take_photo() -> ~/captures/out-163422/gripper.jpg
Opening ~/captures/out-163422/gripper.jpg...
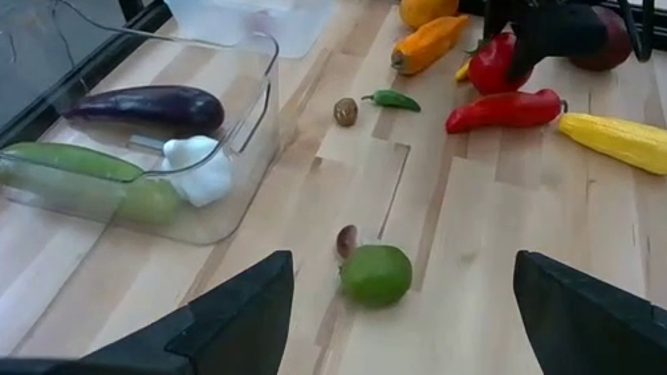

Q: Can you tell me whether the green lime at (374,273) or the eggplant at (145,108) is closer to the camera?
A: the green lime
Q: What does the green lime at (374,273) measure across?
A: about 2.1 in
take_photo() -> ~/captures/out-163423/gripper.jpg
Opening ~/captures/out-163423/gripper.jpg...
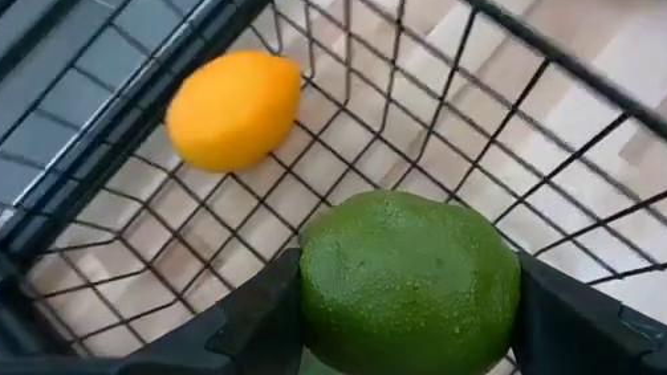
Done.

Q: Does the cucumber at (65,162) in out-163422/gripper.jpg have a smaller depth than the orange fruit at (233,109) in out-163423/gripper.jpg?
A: no
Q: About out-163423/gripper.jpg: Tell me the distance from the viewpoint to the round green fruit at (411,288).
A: about 3.2 in
